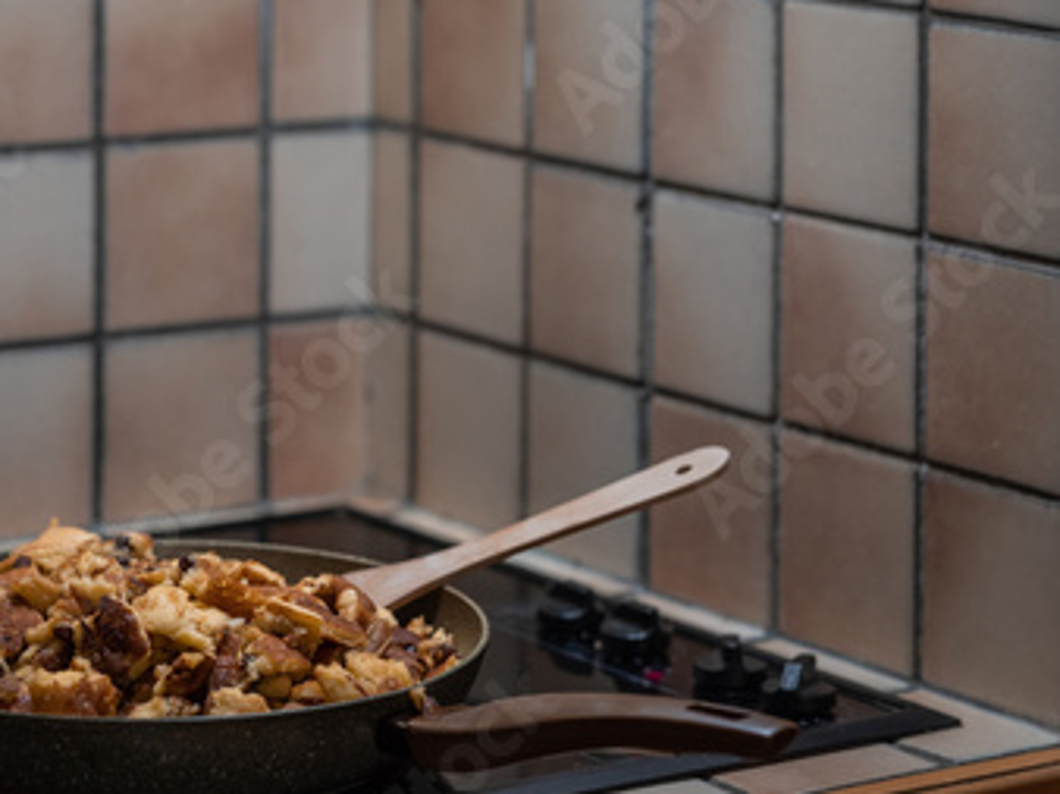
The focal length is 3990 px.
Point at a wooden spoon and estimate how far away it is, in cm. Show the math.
Position in the image: (540, 528)
Opposite edges: (365, 591), (726, 456)
Apparent size = √((726 − 365)² + (591 − 456)²) = 385 px
True size ≈ 16.6 cm
Distance = focal length × true size / apparent size = 3990 × 16.6 / 385 = 172.0 cm
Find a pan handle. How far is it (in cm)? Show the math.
Position in the image: (581, 729)
Opposite edges: (381, 735), (795, 726)
Apparent size = √((795 − 381)² + (735 − 726)²) = 414 px
True size ≈ 15.9 cm
Distance = focal length × true size / apparent size = 3990 × 15.9 / 414 = 153.2 cm
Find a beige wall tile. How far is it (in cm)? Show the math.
Position in the image: (848, 331)
Opposite edges: (835, 224), (863, 437)
Apparent size = √((863 − 835)² + (437 − 224)²) = 215 px
True size ≈ 9.6 cm
Distance = focal length × true size / apparent size = 3990 × 9.6 / 215 = 178.2 cm
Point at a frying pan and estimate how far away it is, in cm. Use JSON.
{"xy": [252, 739], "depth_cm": 153.1}
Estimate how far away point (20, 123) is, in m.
1.969
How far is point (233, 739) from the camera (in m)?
1.529
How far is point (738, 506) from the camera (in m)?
1.856
